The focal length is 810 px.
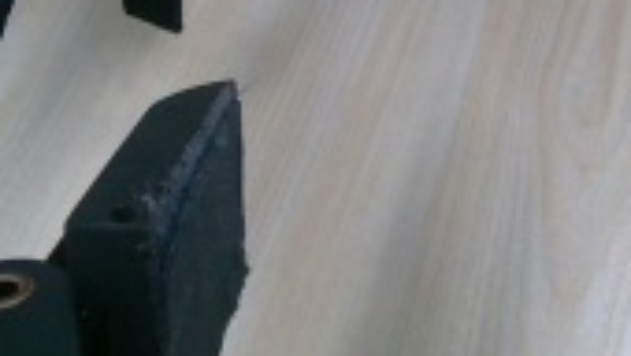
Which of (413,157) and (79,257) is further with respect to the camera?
(413,157)

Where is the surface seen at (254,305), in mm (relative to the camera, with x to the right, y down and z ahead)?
(-14, 29, 193)

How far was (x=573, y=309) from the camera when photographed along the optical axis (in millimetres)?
190

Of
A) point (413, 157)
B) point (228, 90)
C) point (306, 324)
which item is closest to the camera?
point (228, 90)

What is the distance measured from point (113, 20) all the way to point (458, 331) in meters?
0.131

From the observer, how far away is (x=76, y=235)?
0.073 meters

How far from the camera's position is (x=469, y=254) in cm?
19.8

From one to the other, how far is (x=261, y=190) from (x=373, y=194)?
0.028 meters

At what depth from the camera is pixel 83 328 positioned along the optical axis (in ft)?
0.239

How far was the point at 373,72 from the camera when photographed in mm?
225

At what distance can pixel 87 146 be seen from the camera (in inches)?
8.49

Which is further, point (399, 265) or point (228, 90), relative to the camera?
point (399, 265)

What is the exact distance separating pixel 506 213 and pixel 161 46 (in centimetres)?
10.7

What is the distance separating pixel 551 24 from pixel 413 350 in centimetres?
10.6

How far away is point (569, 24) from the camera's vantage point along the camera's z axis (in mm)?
231

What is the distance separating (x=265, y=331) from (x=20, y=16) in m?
0.120

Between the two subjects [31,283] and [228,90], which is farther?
[228,90]

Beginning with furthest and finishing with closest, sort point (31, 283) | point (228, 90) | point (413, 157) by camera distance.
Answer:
1. point (413, 157)
2. point (228, 90)
3. point (31, 283)

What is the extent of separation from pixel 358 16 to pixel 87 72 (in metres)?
0.078

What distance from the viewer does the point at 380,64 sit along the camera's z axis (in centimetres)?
22.6

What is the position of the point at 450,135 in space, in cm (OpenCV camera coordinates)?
(3.7, -1.2, 21.4)

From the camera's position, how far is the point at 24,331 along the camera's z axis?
0.067m

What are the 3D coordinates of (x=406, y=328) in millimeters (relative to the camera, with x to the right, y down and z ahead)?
(21, 34, 189)
